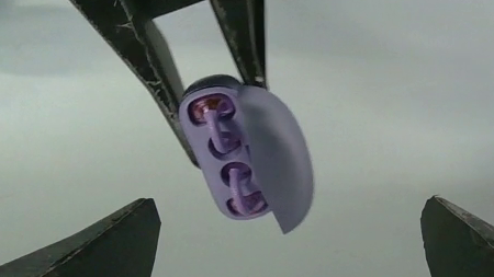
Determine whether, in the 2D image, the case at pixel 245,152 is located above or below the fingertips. above
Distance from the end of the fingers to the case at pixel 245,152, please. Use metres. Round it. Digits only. 0.04
